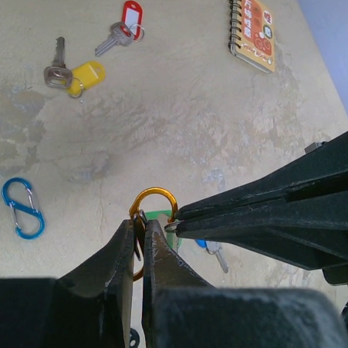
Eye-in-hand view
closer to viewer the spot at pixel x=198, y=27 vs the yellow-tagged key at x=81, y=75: yellow-tagged key at x=81, y=75
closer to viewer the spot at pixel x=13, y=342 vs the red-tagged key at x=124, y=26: spot at pixel x=13, y=342
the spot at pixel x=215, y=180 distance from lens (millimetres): 359
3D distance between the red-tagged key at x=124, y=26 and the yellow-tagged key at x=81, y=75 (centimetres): 8.2
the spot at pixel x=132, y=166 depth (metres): 0.302
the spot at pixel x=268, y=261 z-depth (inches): 15.2
